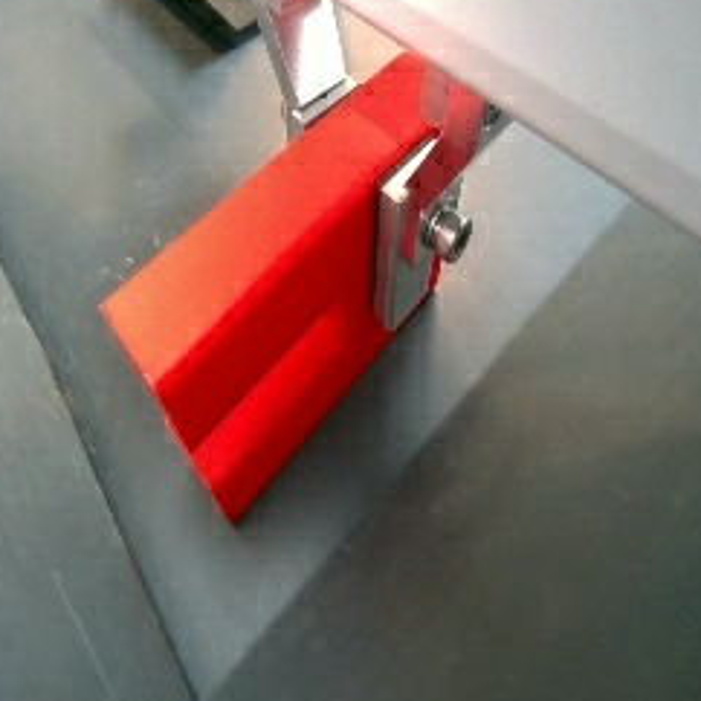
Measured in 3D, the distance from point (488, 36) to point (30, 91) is 28.2 cm.
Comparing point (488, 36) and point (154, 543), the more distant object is point (154, 543).
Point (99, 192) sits 21.0 cm from the camera.
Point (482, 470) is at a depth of 14.2 cm.
